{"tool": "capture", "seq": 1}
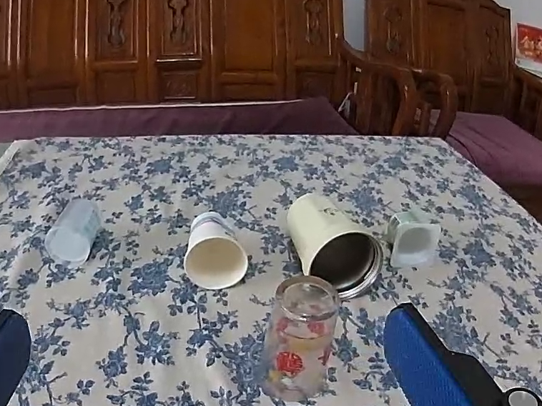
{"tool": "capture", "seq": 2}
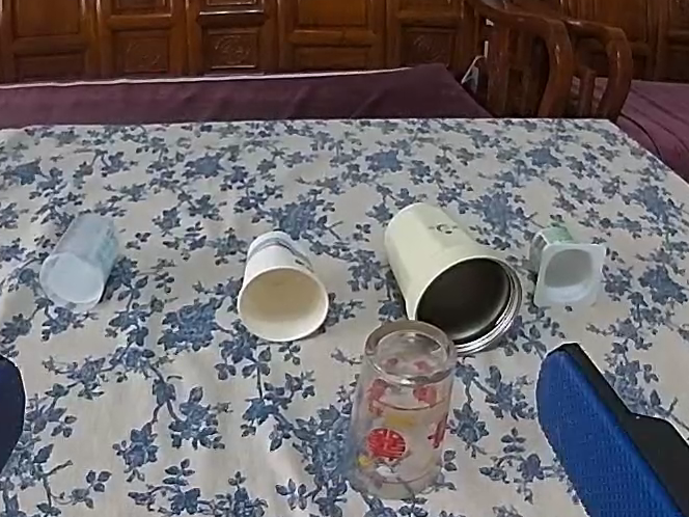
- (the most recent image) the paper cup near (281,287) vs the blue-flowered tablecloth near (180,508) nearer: The blue-flowered tablecloth
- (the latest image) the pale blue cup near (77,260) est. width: 5.5 cm
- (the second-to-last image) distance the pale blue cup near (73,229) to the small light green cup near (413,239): 43.4 cm
